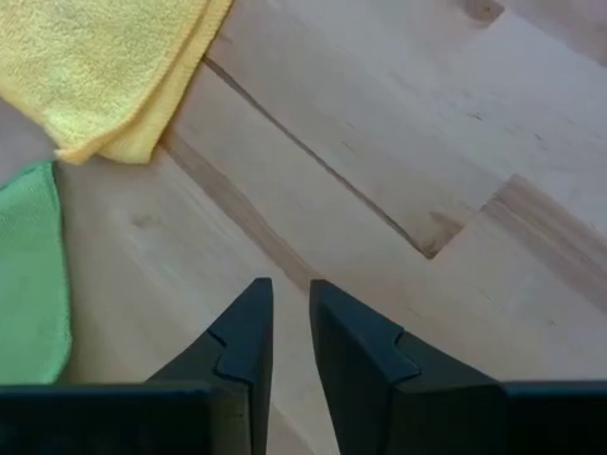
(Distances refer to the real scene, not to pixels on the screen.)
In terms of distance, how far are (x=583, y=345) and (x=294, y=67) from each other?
0.149 meters

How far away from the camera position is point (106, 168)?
0.199m

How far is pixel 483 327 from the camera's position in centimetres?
15.4

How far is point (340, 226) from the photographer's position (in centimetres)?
16.9

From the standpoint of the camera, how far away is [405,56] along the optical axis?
16.7 cm

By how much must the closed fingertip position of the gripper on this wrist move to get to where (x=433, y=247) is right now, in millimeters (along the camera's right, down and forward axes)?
(49, -11, 50)

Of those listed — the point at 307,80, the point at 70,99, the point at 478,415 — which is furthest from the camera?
the point at 70,99

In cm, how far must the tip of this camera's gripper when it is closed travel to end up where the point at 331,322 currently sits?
2.4

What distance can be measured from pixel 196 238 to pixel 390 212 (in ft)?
0.280

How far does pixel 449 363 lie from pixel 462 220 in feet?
0.329

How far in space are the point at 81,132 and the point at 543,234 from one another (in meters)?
0.201

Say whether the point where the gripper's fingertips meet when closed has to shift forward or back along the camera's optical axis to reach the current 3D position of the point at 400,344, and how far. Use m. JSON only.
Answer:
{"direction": "back", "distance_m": 0.037}

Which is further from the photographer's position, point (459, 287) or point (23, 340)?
point (23, 340)

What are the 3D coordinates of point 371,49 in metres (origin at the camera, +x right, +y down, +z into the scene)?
(0.027, -0.073, 0.170)

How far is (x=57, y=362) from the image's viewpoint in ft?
0.638

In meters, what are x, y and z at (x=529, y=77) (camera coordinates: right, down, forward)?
(0.081, -0.054, 0.156)

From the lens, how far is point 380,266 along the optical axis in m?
0.164

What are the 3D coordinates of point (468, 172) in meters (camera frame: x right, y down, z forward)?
(0.061, -0.020, 0.159)

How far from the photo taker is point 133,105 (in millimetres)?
186

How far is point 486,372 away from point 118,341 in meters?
0.159

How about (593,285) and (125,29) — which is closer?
(593,285)

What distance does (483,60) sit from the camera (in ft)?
0.525

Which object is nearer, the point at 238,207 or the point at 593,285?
the point at 593,285

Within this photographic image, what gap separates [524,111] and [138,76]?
16.5 centimetres

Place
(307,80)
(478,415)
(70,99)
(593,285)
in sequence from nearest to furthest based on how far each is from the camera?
(478,415)
(593,285)
(307,80)
(70,99)

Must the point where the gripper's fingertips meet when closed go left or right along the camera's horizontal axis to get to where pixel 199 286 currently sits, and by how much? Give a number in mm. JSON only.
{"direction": "left", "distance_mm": 46}

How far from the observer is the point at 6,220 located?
209mm
